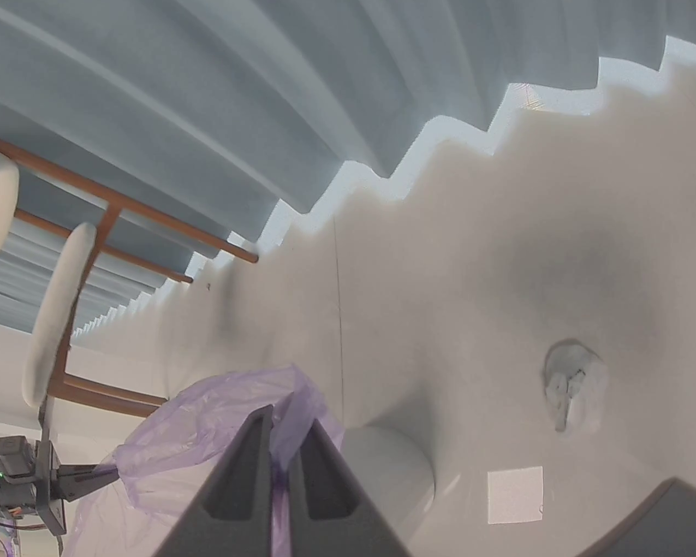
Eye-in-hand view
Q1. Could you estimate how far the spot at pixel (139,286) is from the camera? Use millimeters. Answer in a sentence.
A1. The estimated depth of the spot at pixel (139,286) from the camera is 946 millimeters.

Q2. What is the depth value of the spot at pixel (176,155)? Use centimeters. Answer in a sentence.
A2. Seen from the camera, the spot at pixel (176,155) lies at a depth of 48.8 centimeters.

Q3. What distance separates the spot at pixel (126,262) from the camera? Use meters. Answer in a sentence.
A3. From where the picture was taken, the spot at pixel (126,262) is about 0.804 meters away.

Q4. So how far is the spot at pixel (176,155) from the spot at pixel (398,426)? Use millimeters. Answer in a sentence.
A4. The direct distance between the spot at pixel (176,155) and the spot at pixel (398,426) works out to 662 millimeters.

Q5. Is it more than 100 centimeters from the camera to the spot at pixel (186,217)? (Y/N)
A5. N.

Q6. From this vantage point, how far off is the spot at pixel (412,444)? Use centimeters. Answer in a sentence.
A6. In camera coordinates, the spot at pixel (412,444) has a depth of 39.8 centimeters.

